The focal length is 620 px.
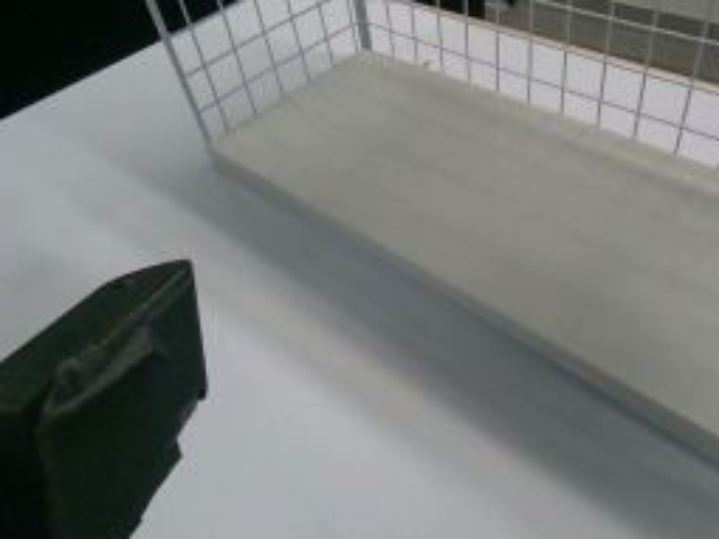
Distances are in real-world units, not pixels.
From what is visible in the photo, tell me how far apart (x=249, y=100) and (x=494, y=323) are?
0.920 feet

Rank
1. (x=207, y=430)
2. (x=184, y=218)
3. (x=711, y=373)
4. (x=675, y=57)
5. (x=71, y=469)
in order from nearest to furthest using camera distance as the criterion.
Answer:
1. (x=71, y=469)
2. (x=711, y=373)
3. (x=207, y=430)
4. (x=184, y=218)
5. (x=675, y=57)

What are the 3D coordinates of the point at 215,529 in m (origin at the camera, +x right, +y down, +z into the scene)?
(-0.057, 0.104, 0.258)

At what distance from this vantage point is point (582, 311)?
27.2 cm

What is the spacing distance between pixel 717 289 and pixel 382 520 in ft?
0.591

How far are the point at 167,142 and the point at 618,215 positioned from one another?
31.7 cm

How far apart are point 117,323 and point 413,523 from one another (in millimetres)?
196

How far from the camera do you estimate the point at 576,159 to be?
34.1cm

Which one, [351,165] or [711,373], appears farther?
[351,165]

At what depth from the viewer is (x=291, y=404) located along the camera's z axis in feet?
0.947

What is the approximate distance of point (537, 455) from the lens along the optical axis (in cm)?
24.7

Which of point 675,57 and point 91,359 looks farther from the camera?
point 675,57

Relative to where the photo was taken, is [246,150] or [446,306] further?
[246,150]

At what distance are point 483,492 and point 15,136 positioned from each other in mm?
442

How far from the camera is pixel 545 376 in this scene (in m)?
0.270

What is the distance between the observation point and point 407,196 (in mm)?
346

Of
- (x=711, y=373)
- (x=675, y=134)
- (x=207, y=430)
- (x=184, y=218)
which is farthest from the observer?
(x=184, y=218)

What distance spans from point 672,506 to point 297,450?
0.504 ft

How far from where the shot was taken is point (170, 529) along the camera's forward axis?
262 millimetres

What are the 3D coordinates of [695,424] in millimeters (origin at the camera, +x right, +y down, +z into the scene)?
(131, 61, 227)

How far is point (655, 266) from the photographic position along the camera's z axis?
11.05 inches

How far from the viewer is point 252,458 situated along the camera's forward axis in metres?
0.275

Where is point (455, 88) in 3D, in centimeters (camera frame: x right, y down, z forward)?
(6.7, -12.4, 41.3)
